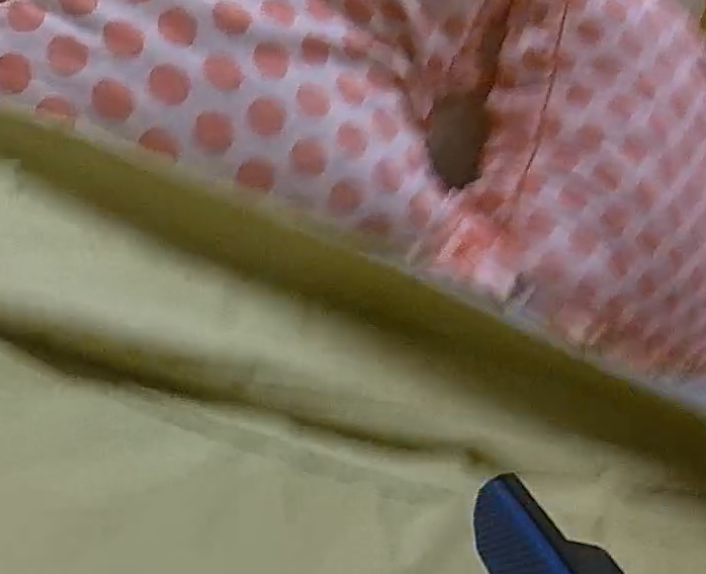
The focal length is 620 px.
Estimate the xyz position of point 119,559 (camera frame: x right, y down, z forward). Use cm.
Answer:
(-6.8, 8.4, 16.7)

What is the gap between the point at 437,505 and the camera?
0.259 meters

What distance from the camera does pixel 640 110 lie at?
0.550m

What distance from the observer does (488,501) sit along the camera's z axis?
109 millimetres

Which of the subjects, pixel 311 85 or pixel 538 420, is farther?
pixel 311 85

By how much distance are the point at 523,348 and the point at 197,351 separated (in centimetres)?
20.6

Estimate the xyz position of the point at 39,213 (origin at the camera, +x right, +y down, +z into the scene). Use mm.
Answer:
(-169, -42, 308)

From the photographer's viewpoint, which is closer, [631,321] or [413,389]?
[413,389]

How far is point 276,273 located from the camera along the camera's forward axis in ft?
1.092

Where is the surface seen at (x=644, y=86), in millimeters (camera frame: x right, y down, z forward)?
(298, -196, 550)

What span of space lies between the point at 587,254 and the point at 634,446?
223 millimetres

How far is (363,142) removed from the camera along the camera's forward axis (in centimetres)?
47.1

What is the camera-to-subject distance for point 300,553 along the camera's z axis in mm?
204

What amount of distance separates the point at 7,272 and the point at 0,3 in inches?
10.17

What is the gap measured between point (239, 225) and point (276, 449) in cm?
13.9

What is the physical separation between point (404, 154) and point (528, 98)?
182mm

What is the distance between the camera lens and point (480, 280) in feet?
1.750

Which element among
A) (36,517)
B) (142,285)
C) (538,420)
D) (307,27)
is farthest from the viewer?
(307,27)

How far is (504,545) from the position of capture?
0.101 metres

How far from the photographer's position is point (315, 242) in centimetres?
34.2

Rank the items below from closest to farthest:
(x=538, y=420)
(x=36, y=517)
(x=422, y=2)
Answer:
(x=36, y=517)
(x=538, y=420)
(x=422, y=2)

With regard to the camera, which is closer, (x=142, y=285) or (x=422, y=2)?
(x=142, y=285)

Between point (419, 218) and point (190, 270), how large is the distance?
241 millimetres
